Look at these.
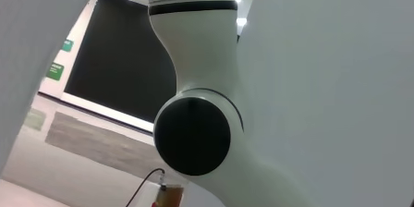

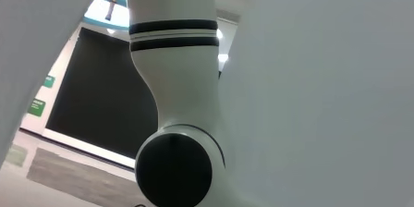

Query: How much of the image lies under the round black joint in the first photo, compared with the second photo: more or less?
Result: more
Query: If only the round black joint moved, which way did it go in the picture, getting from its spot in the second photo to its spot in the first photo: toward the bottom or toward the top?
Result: toward the top
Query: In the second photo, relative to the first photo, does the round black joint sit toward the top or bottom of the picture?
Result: bottom
